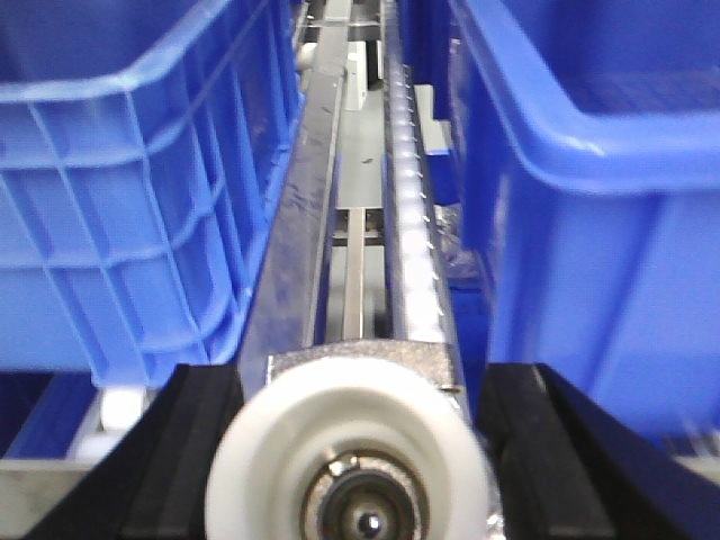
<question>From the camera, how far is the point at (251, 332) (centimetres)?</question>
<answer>Around 31.3 cm.</answer>
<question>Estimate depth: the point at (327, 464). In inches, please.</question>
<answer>Maybe 3.6 in.</answer>
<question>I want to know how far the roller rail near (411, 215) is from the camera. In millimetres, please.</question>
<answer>That's 423 mm.</answer>
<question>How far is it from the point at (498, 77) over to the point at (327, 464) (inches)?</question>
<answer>I get 6.4 in.</answer>
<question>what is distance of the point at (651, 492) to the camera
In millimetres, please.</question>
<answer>Roughly 68 mm from the viewpoint.</answer>
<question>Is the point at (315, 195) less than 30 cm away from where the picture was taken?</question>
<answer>No</answer>
